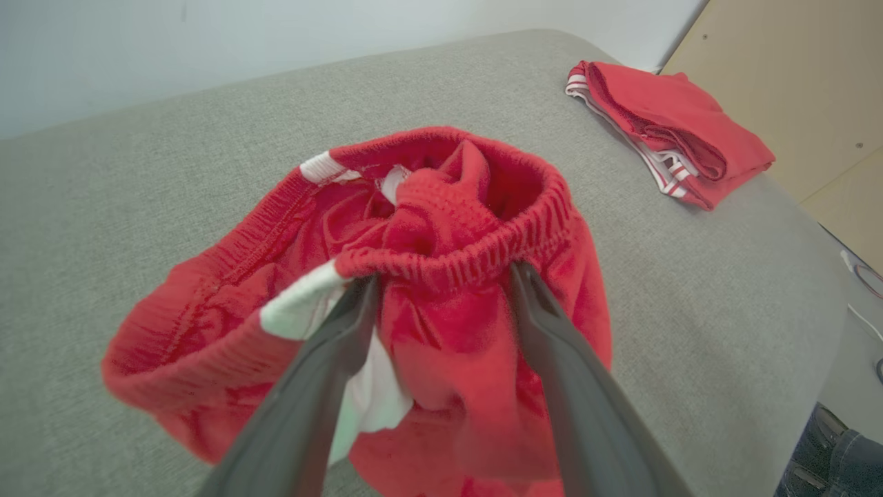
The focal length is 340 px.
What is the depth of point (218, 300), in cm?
13.0
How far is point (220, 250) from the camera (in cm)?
14.8
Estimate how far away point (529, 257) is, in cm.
10.4
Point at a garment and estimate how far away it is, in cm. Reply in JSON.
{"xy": [703, 154], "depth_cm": 28.2}
